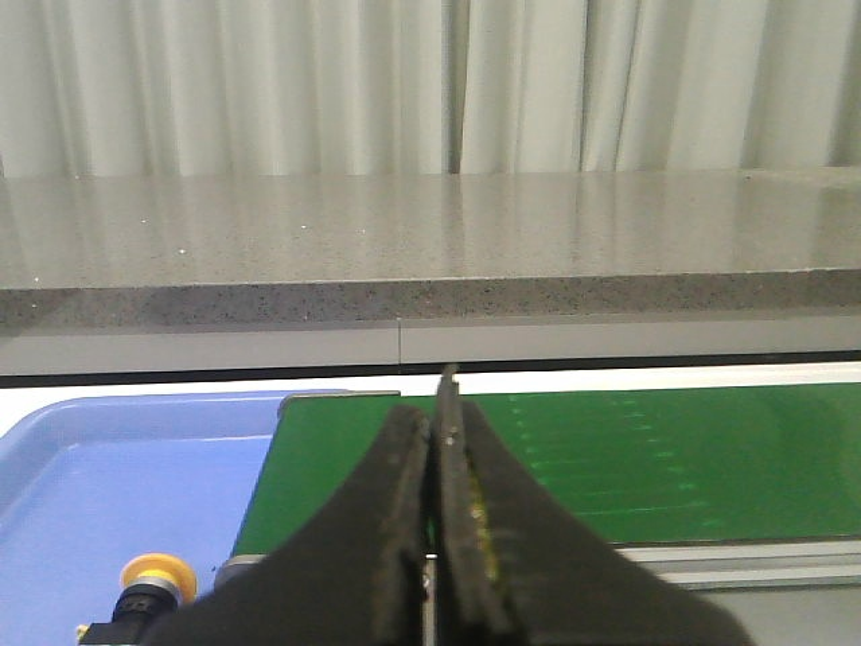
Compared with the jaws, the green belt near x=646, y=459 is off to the right.
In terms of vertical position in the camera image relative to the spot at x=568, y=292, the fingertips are further down.
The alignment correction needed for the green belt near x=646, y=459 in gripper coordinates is 4.8 inches to the right and 5.6 inches down.
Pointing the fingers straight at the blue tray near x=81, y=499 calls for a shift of 8.8 inches to the left and 8.1 inches down.
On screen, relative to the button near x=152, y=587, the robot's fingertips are higher.
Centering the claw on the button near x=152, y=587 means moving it 5.3 inches to the left and 6.9 inches down.
